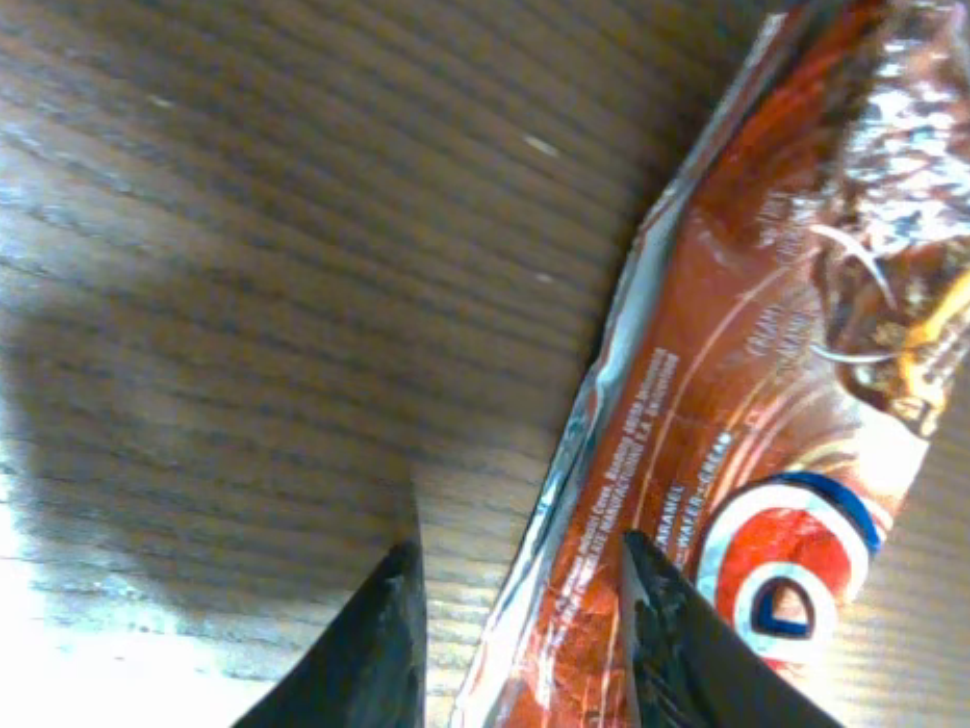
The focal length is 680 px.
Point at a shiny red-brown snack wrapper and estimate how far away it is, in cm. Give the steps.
Pixel: (783, 354)
Endpoints: (609, 317), (925, 450)
Size in pixels = √((925 − 609)² + (450 − 317)²) = 343 px
True size ≈ 4.8 cm
Depth = focal length × true size / size in pixels = 680 × 4.8 / 343 = 9.5 cm
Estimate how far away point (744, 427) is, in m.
0.09
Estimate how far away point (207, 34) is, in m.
0.07
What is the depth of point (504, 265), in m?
0.09
